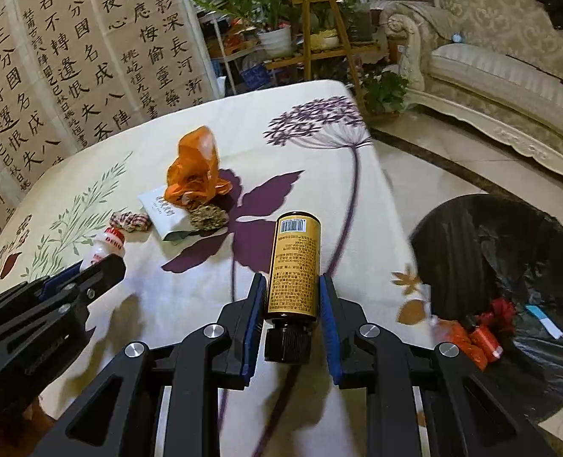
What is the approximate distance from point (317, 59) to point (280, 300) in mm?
1173

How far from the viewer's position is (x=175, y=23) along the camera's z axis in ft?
2.302

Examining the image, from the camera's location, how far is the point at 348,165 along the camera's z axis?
0.207m

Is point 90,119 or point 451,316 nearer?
point 451,316

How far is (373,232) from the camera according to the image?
16.0cm

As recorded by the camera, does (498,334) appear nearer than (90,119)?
Yes

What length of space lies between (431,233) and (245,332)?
0.791ft

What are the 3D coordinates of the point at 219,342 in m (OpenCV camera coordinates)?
(-0.020, 0.036, 0.075)

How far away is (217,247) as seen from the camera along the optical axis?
0.184m

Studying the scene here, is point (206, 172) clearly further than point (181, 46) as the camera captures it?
No

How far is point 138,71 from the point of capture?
2.406 ft

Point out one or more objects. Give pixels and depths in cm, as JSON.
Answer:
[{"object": "black bag", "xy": [505, 258], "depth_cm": 24.8}, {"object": "amber bottle", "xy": [294, 266], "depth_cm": 11.3}]

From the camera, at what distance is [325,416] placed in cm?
10.0

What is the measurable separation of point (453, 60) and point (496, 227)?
1189 mm

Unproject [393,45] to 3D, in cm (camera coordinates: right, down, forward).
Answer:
(104.6, -173.3, 187.8)

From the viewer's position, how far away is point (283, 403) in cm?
10.8

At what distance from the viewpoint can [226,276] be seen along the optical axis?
0.543ft

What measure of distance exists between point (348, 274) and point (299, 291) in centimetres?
5.0
